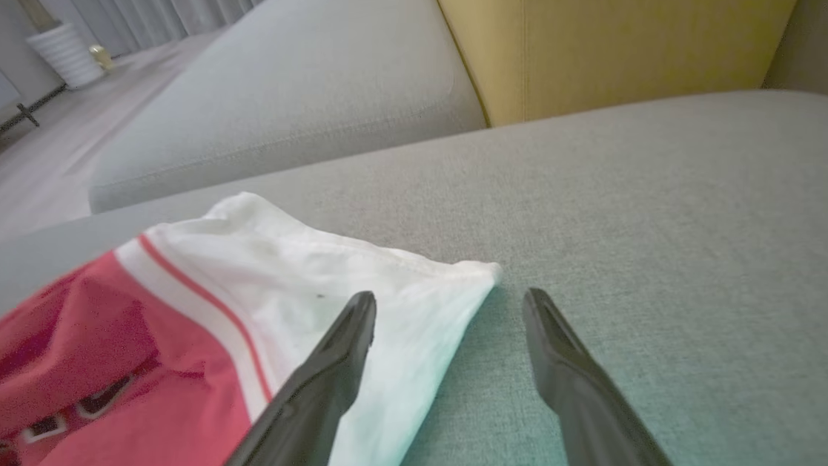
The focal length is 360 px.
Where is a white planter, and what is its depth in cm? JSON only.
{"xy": [59, 44], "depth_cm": 231.4}
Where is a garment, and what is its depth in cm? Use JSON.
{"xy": [128, 371], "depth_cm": 15.3}
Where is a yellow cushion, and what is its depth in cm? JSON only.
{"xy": [577, 43], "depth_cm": 34.9}
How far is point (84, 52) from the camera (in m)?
2.441
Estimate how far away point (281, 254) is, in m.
0.157
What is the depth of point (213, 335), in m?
0.152
